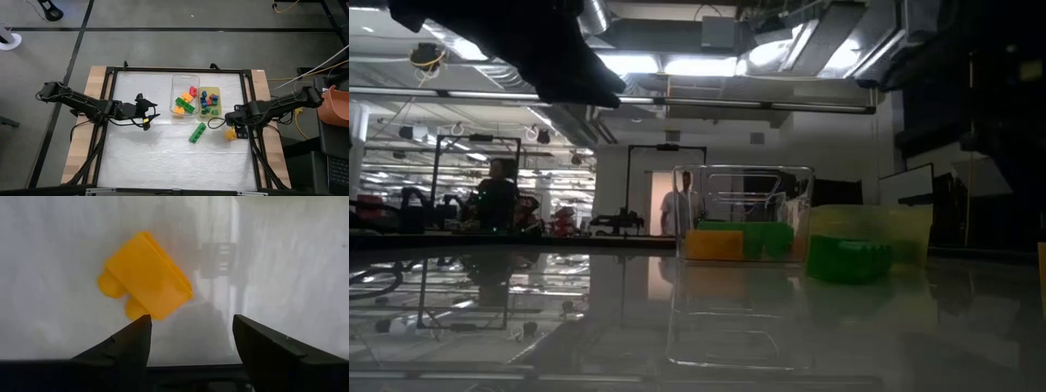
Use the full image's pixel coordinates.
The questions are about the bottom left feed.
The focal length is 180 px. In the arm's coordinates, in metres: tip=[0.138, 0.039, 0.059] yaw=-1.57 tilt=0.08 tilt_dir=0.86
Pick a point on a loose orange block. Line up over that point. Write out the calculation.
Loose orange block: at (146, 292)
Going straight down, the gripper lands at: (190, 301)
Offset right in the picture ≈ -0.037 m
Offset up in the picture ≈ 0.009 m
Picture right, in the arm's axes = (cos(yaw), sin(yaw)) = (cos(-1.57), sin(-1.57)) = (0.001, -1.000)
Picture up, in the arm's axes = (-sin(yaw), cos(yaw)) = (1.000, 0.001)
Move = offset right * picture right + offset up * picture up = -0.037 * (0.001, -1.000) + 0.009 * (1.000, 0.001) = (0.009, 0.037) m
New position = tip + move = (0.138, 0.039) + (0.009, 0.037) = (0.147, 0.076) m
Distance to move = sqrt(0.009^2 + 0.037^2) = 0.038 m
Lined up to begin with (within 0.02 m)? 0.038 >= 0.02, so no
